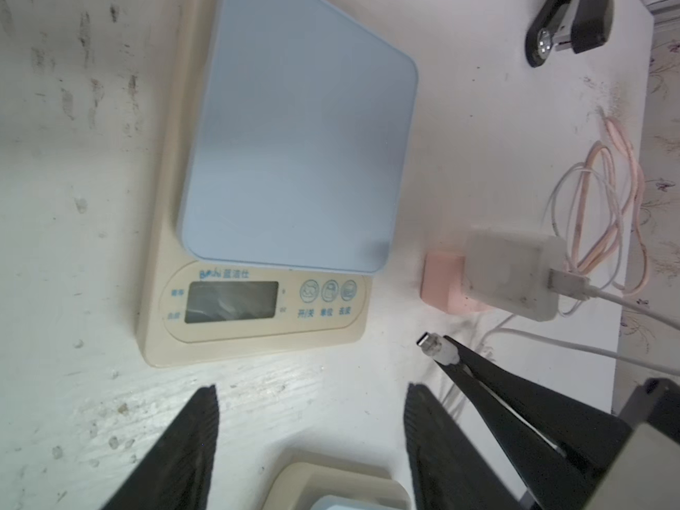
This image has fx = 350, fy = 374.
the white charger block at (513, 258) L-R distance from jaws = Right by 0.137m
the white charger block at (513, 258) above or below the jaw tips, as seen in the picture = Above
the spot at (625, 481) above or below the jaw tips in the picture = Below
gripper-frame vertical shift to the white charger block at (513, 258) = Down by 0.052m
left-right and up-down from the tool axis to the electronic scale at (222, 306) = Left by 0.045m; down by 0.030m
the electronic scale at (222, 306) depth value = 0.171m
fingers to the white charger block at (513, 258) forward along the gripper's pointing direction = 0.138m
